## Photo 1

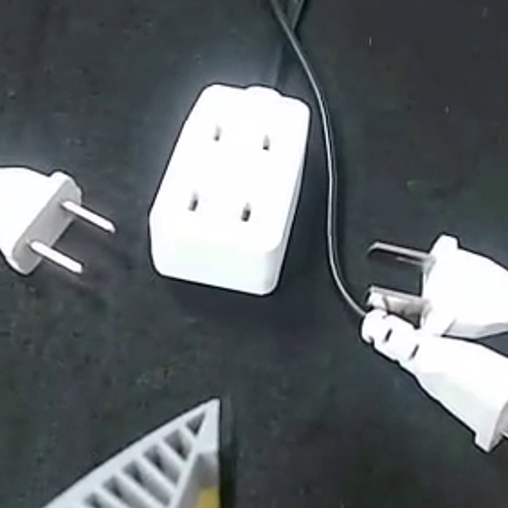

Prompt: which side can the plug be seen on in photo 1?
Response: left

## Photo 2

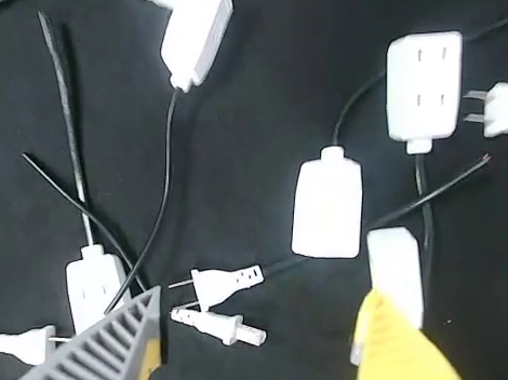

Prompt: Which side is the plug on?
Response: right

